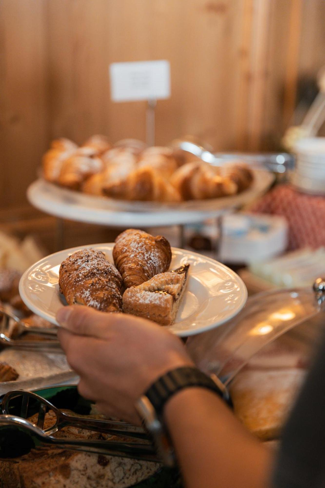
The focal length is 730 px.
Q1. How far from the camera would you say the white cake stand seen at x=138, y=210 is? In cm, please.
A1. 96.2 centimeters

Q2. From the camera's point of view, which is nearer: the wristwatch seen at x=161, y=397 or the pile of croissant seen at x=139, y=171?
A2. The wristwatch

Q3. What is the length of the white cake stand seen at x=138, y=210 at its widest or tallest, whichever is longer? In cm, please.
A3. 31.9 centimeters

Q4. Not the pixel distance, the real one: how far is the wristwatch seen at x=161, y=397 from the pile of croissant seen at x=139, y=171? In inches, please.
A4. 19.7 inches

